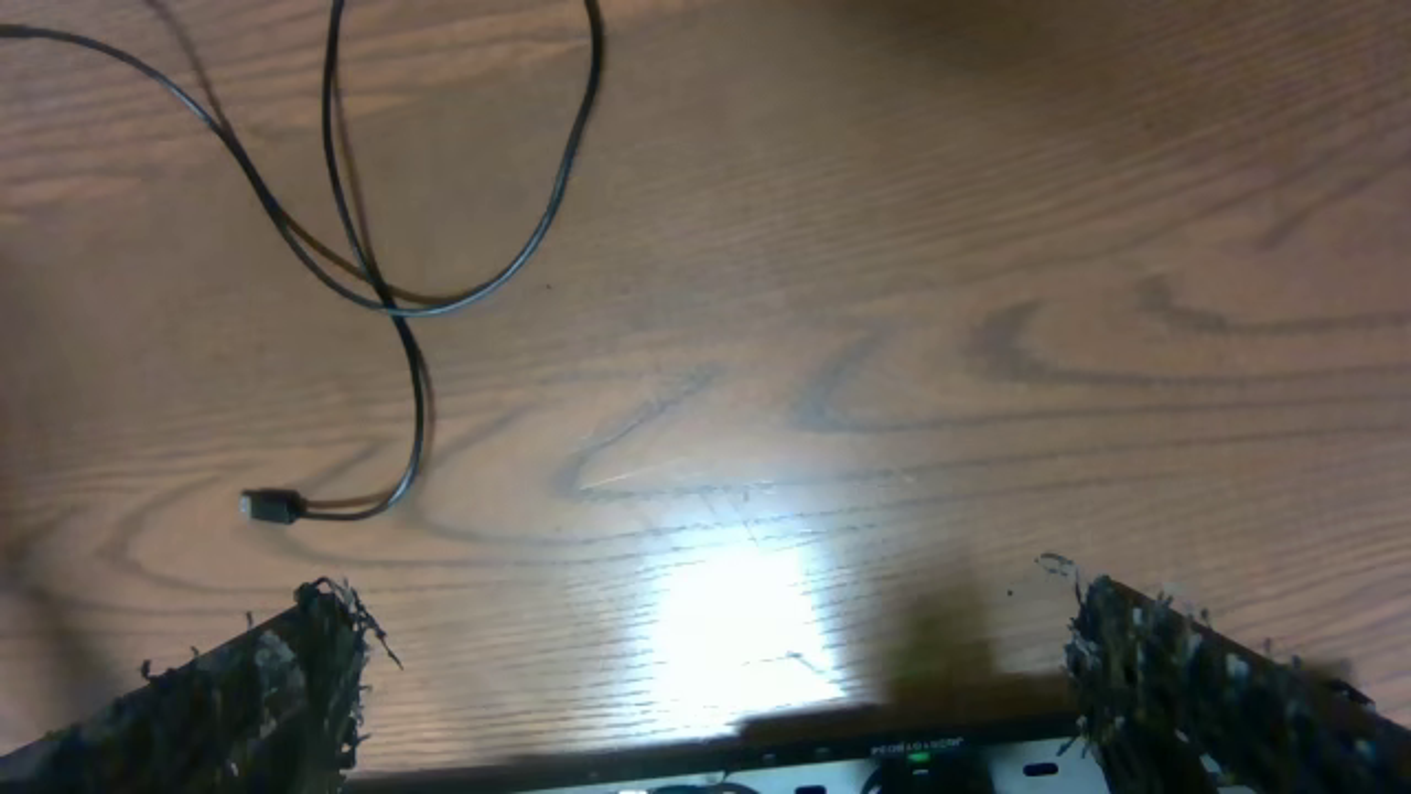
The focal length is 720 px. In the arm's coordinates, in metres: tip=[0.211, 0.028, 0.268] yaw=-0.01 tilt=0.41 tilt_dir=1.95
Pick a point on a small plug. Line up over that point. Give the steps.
Small plug: pixel (276, 506)
Spot straight below the gripper: (789, 434)
Error right in the image ≈ -0.300 m
Error up in the image ≈ -0.051 m
Image right, in the arm's axes = (cos(yaw), sin(yaw)) = (cos(-0.01), sin(-0.01)) = (1.000, -0.010)
Image up, in the arm's axes = (-sin(yaw), cos(yaw)) = (0.010, 1.000)
Move = error right · image right + error up · image up = -0.300 · (1.000, -0.010) + (-0.051) · (0.010, 1.000) = (-0.301, -0.048) m
New position = tip + move = (0.211, 0.028) + (-0.301, -0.048) = (-0.090, -0.020) m
Distance to move = √((-0.301)² + (-0.048)²) = 0.305 m
Lined up before moving (within 0.02 m)? 0.305 ≥ 0.02, so no
